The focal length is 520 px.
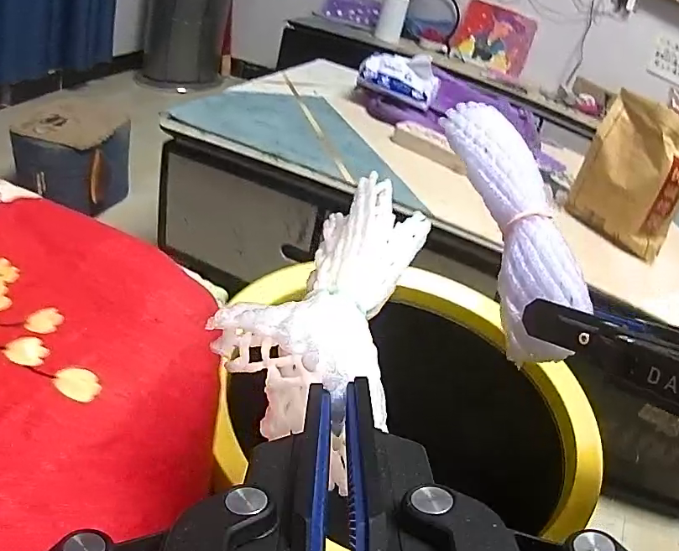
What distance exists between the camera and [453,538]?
68mm

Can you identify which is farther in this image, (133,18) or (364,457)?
(133,18)

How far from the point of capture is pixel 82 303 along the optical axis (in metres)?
0.217

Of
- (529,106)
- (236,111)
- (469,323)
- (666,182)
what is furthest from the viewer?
(529,106)

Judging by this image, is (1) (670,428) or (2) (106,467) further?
(1) (670,428)

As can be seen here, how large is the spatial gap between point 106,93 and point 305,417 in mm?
2297

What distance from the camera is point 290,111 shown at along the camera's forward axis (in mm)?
940

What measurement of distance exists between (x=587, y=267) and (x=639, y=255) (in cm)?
16.4

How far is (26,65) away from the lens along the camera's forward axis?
5.518ft

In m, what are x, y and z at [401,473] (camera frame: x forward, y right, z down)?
(0.089, 0.011, 0.036)

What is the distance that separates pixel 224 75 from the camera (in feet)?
8.051

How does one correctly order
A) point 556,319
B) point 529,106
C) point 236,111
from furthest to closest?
point 529,106
point 236,111
point 556,319

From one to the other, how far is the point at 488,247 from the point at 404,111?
428 mm

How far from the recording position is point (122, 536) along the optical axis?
6.06 inches

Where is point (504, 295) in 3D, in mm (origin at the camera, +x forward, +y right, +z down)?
(246, 81, 10)

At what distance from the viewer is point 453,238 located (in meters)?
0.719

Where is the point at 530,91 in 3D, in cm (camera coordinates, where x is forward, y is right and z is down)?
(170.0, 68.9, -66.4)

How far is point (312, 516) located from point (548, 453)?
0.326m

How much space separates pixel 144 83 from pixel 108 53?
9.17 inches

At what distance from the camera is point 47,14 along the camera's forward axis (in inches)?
64.56

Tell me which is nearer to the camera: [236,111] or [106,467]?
[106,467]

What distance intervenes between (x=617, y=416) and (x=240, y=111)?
0.853 m

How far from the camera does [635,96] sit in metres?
0.720
